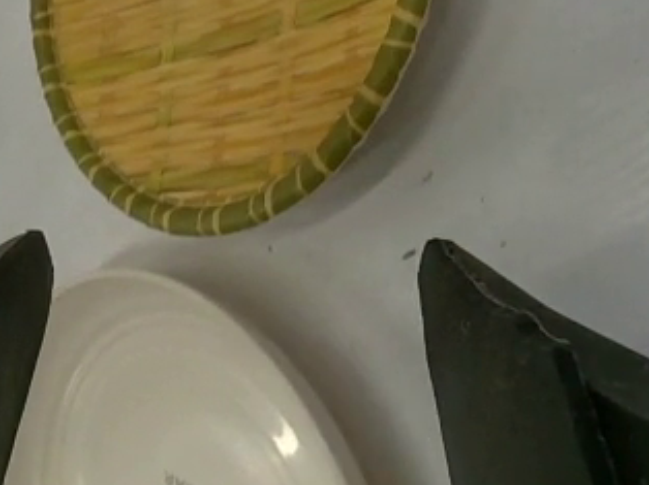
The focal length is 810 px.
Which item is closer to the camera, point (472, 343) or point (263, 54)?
point (472, 343)

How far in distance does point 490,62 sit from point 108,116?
13.8 centimetres

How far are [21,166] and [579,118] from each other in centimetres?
24.4

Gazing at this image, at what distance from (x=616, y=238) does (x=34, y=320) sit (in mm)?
126

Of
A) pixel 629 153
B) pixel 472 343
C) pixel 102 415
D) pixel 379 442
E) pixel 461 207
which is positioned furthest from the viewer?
pixel 102 415

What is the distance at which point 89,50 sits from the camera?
28.2cm

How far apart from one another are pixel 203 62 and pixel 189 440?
0.125m

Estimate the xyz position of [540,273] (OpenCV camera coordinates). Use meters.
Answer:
(0.051, 0.007, 0.198)

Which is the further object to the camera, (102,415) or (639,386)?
(102,415)

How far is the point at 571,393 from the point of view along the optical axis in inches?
3.38

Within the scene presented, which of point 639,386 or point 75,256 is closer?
point 639,386

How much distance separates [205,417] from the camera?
0.268 meters

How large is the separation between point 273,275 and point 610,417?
7.08 inches

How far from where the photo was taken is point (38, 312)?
146 mm

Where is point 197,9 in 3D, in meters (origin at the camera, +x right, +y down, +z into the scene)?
(-0.041, -0.076, 0.255)

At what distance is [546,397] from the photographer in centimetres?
9.2

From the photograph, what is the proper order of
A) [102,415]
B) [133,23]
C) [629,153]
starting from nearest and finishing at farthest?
[629,153] → [133,23] → [102,415]

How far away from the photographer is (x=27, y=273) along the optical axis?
0.450 feet

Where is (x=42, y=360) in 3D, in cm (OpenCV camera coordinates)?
(-11.1, 4.6, 31.5)

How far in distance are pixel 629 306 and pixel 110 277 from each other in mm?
161

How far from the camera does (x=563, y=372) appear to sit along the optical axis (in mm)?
91

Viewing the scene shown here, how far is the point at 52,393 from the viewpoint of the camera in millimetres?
321

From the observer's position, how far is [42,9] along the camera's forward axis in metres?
0.289
